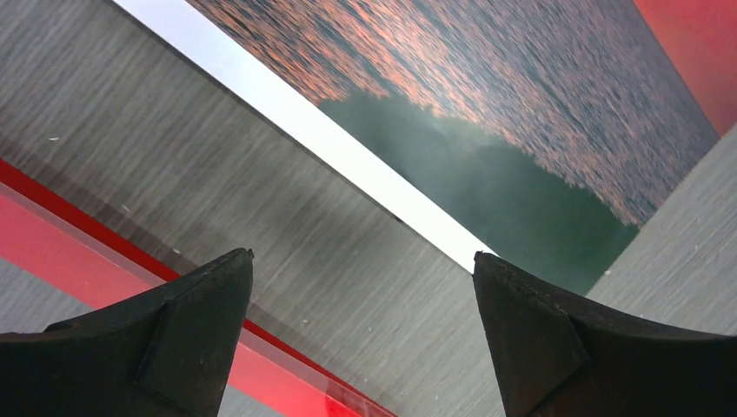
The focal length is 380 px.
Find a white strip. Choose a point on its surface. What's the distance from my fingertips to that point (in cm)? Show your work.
Where the fingertips would meet: pixel (362, 256), depth ≈ 14.9 cm
White strip: pixel (175, 21), depth ≈ 13.7 cm
Ahead = object depth − fingertip depth = 13.7 − 14.9 = -1.2 cm
Right of the fingertips ≈ -6.9 cm
Down from the fingertips ≈ -8.8 cm
Distance = √(ahead² + right² + down²) = √((-1.2)² + (-6.9)² + (-8.8)²) = 11.2 cm
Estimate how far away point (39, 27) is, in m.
0.130
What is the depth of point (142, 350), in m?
0.076
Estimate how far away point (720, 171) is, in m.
0.228
